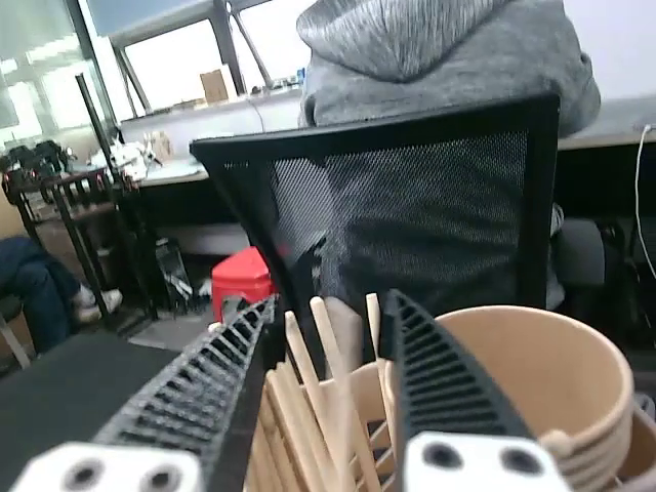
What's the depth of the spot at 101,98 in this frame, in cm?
262.3 cm
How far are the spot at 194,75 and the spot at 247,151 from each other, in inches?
81.8 in
